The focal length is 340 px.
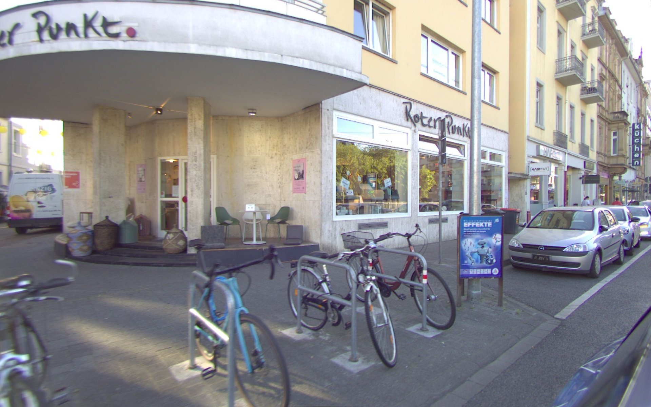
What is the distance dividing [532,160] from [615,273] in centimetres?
1149

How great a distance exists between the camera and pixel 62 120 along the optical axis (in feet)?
32.4

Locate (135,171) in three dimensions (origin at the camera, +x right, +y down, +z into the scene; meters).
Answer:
(-5.64, -0.82, 10.24)

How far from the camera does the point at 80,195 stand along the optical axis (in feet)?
33.1

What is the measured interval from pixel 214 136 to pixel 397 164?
553cm

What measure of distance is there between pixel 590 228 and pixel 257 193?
7724 millimetres

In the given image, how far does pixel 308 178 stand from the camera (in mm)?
8216

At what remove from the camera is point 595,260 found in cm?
662

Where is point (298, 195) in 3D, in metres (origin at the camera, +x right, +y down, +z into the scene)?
(-0.57, -0.10, 8.56)

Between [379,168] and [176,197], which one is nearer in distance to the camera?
[176,197]

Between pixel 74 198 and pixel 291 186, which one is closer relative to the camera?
pixel 291 186

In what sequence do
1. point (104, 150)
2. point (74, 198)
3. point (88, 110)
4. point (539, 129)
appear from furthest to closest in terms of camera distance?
point (539, 129)
point (74, 198)
point (88, 110)
point (104, 150)

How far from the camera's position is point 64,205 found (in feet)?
32.6

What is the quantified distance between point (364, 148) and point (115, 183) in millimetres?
11541

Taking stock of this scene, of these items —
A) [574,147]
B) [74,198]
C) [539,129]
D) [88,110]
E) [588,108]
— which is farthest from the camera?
[588,108]

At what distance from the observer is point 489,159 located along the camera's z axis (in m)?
13.6

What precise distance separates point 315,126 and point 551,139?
17227 millimetres

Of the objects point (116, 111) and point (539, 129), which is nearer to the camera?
point (116, 111)

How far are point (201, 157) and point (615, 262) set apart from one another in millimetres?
10289

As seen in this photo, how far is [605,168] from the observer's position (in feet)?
92.4

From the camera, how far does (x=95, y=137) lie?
26.7ft

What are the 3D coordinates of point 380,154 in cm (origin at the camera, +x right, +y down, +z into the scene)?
(358, -262, 2031)

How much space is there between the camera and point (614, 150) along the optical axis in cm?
3006
